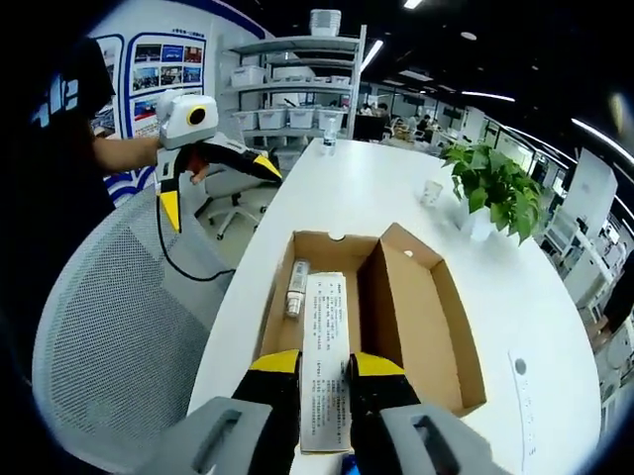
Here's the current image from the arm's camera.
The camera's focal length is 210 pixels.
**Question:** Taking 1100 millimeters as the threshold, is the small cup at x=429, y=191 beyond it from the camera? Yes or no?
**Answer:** No

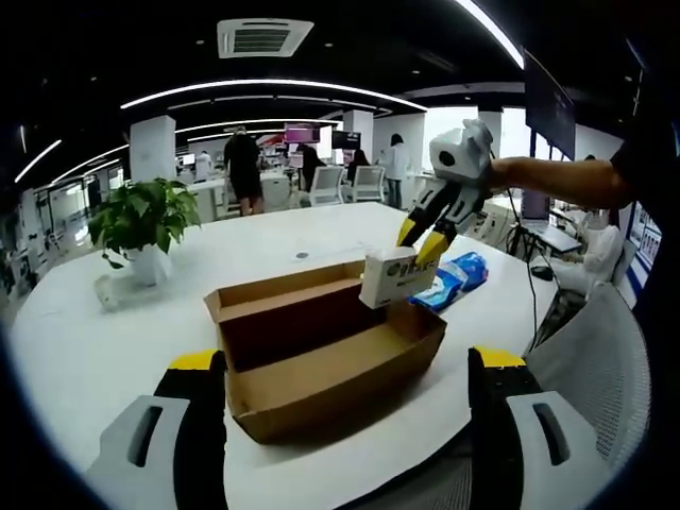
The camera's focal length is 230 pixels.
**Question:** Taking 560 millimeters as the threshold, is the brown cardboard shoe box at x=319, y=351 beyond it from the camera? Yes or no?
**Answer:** No

